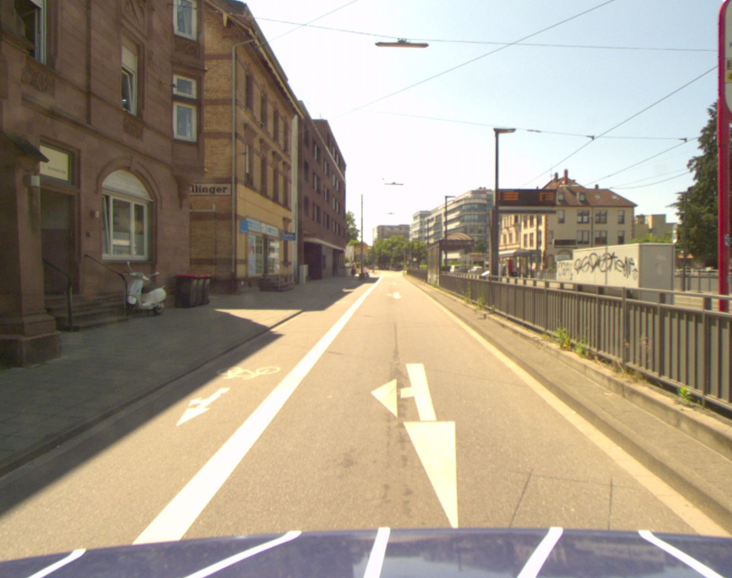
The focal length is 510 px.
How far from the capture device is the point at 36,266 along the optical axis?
757 cm

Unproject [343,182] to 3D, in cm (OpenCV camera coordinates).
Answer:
(-302, -1513, 7199)

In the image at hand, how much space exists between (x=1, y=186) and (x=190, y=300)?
31.2ft

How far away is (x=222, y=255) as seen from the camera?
24.0 m

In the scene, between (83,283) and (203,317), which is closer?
(83,283)

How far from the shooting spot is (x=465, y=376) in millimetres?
7329

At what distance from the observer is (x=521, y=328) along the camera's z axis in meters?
9.83

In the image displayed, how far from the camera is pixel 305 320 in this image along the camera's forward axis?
15.4m

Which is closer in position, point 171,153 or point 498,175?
point 498,175

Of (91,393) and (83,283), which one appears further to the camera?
(83,283)

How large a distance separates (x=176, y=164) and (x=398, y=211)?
54.5 m

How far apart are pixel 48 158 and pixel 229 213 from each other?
12896 mm

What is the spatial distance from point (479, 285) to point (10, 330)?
36.3ft

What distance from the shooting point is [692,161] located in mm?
43839

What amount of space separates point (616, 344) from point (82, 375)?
7133mm

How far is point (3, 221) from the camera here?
23.3ft

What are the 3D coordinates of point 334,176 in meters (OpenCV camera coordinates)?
(-3.62, -13.58, 60.76)

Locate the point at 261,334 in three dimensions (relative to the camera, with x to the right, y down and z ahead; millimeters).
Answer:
(-2417, 1053, 12129)

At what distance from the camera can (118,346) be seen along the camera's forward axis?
32.0 feet

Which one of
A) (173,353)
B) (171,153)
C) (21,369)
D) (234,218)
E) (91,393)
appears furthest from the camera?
(234,218)

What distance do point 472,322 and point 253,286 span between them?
635 inches

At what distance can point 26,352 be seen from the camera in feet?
23.6

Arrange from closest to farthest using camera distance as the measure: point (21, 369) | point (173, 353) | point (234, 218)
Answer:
point (21, 369), point (173, 353), point (234, 218)
